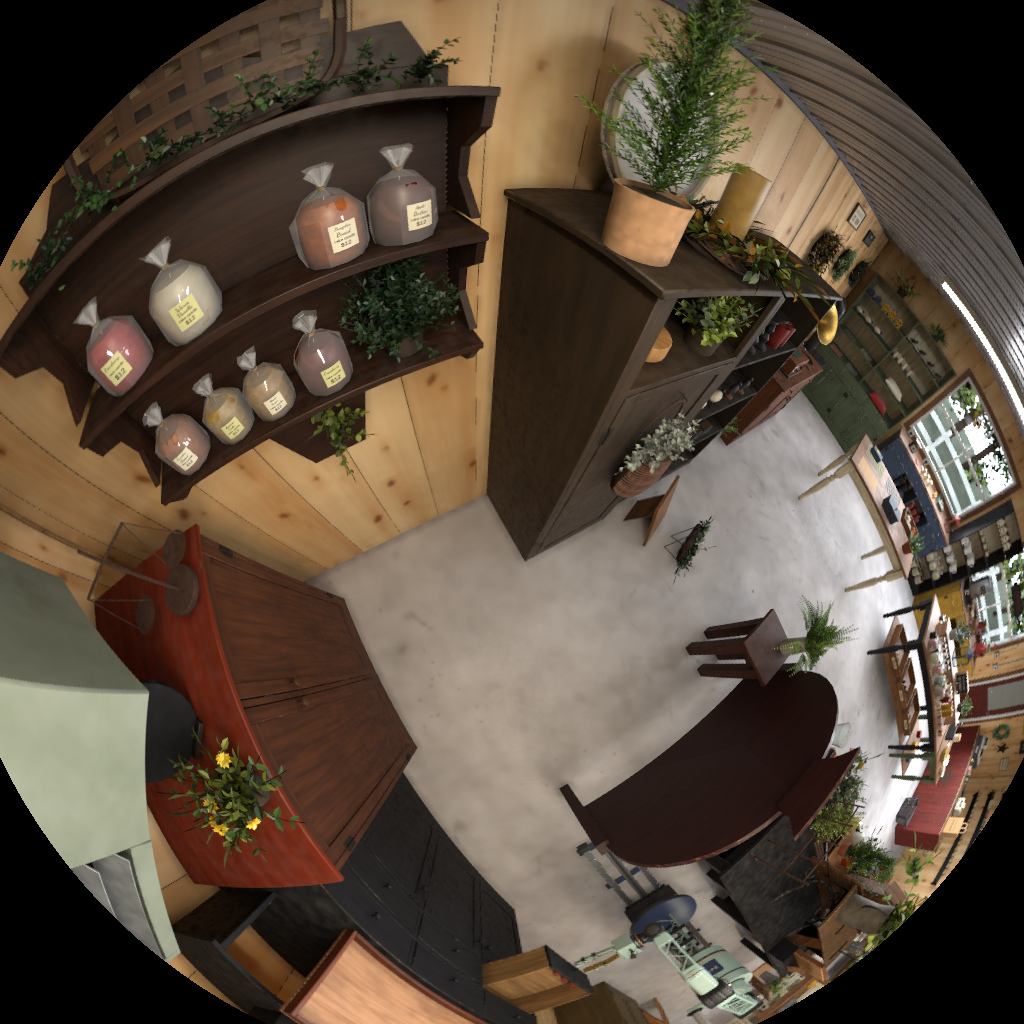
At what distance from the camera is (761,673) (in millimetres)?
1266

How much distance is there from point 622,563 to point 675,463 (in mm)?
864

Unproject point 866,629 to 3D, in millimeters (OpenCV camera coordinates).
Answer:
(3660, 1213, 2008)

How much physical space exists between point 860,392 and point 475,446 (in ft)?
14.540

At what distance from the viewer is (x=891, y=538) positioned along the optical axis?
1534mm

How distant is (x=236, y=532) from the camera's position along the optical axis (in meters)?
1.091

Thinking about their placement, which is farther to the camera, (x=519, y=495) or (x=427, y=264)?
(x=519, y=495)

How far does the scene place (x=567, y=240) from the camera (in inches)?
20.43

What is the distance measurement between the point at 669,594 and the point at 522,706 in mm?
1157

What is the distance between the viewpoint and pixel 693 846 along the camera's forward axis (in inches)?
25.13

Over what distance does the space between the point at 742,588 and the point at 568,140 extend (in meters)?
2.670

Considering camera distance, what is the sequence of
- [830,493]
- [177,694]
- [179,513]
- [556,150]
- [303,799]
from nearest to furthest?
[177,694]
[556,150]
[303,799]
[179,513]
[830,493]

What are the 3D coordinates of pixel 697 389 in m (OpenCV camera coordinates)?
(0.577, -0.381, 0.910)

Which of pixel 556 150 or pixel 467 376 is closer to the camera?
pixel 556 150

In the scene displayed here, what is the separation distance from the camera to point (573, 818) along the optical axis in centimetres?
144.4

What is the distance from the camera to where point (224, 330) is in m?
0.376

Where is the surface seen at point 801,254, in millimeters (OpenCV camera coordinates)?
(1830, -1628, 1151)

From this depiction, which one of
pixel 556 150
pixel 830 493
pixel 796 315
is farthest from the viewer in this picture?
pixel 830 493

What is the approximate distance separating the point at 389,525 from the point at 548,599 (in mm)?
1007

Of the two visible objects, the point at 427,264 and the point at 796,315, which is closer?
the point at 427,264

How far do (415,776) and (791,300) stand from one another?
3267mm

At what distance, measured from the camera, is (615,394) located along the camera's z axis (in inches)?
26.26

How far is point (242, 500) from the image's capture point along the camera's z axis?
3.213ft
